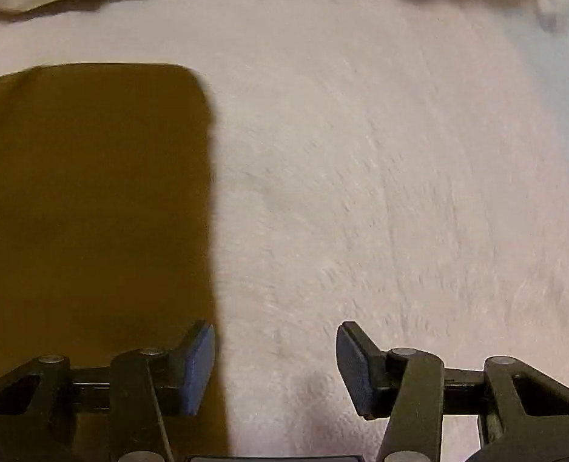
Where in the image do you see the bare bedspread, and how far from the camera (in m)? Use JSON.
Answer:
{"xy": [427, 199], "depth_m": 0.259}

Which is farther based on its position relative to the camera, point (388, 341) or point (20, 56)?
point (20, 56)

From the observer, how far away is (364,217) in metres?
0.25

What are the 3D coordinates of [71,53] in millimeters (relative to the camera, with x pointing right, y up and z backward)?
(-174, 146, -310)

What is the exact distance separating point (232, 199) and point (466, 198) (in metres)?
0.14

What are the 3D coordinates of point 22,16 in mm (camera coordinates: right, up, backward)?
(-251, 207, -332)

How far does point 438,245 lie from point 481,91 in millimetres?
153

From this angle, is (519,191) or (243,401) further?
(519,191)

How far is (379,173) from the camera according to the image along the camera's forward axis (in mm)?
266

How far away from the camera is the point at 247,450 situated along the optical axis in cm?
18.6

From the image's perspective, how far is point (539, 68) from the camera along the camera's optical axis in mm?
338

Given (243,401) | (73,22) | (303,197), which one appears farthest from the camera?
(73,22)

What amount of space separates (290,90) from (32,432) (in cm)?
27.9

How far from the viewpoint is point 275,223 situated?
245 millimetres

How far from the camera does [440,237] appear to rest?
0.810 feet

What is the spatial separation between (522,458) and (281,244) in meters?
0.19

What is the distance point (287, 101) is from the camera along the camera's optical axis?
292 mm

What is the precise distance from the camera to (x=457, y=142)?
28.4 centimetres
